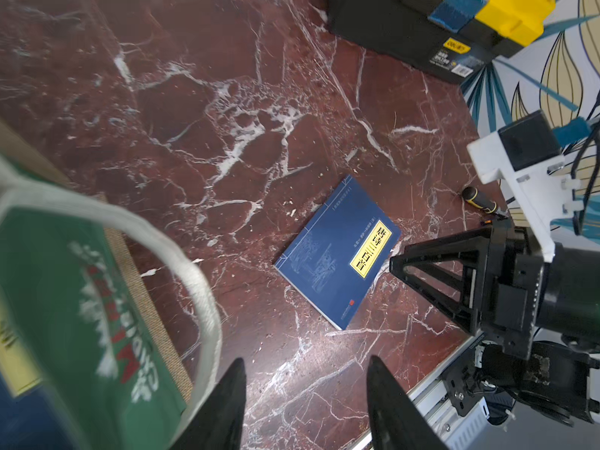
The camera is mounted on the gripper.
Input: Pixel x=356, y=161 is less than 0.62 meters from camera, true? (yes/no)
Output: yes
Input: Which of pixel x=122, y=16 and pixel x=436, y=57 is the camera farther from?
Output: pixel x=436, y=57
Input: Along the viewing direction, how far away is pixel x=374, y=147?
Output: approximately 0.449 meters
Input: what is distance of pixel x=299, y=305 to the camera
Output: approximately 0.353 meters
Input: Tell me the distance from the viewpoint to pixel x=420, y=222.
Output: approximately 0.459 meters
